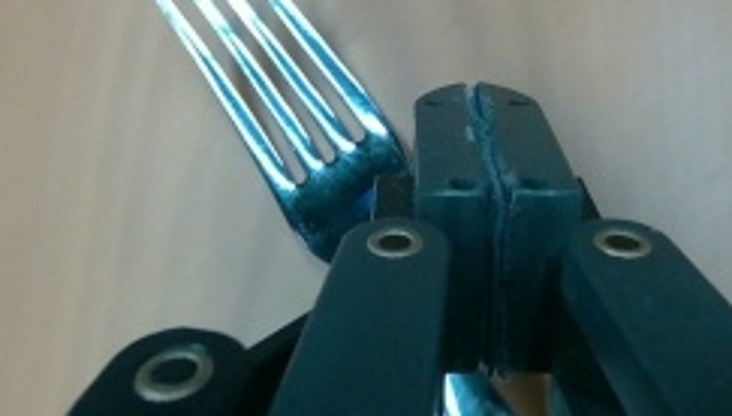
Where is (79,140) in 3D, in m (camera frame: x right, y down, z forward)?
(-0.059, -0.014, 0.141)

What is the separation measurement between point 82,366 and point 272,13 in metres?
0.08

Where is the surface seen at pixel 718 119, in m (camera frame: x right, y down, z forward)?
(0.057, -0.014, 0.101)

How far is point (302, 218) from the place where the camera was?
0.12m

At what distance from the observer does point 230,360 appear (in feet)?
0.21

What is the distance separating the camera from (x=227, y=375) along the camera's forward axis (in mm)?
63

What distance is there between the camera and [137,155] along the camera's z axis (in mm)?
136

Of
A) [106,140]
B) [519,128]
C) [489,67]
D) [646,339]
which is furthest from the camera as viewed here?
[106,140]

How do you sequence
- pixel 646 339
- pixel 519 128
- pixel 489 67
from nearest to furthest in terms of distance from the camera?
pixel 646 339 < pixel 519 128 < pixel 489 67

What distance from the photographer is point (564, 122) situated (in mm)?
108

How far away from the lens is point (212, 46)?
0.14 m

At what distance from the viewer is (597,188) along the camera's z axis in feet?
0.34

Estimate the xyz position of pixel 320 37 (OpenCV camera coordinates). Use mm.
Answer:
(-9, -33, 127)

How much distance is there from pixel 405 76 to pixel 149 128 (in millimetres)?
54

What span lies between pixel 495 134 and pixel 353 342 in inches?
1.53

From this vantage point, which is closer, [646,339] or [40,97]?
[646,339]

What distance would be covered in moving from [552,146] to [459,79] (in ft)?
0.12

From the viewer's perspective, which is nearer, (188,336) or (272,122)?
(188,336)

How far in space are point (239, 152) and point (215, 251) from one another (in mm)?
19

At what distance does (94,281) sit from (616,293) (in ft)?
0.34

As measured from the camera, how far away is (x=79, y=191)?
0.14 meters

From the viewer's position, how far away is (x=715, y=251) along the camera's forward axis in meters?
0.10

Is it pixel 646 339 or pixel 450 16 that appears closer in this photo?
pixel 646 339
